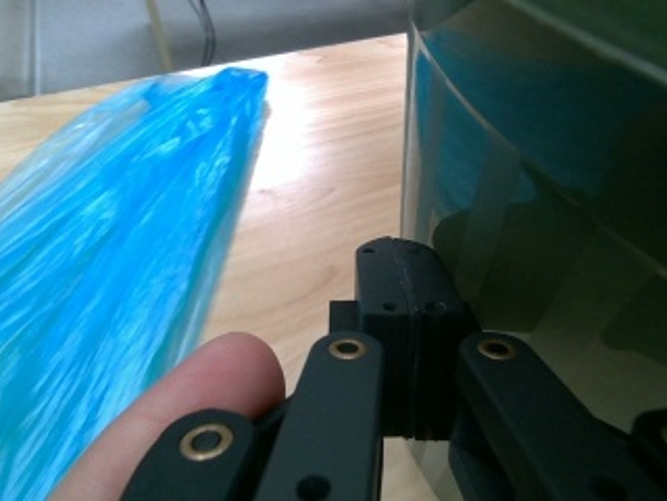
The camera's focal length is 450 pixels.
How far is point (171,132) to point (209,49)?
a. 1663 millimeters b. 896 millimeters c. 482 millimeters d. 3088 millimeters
a. 1663 millimeters
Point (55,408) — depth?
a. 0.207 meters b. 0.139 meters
a. 0.207 meters
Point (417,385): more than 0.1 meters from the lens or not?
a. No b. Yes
a. No
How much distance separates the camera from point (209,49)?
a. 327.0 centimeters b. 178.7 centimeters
b. 178.7 centimeters
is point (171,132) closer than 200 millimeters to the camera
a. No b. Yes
a. No
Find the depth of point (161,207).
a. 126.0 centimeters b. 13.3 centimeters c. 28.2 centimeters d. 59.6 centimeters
c. 28.2 centimeters
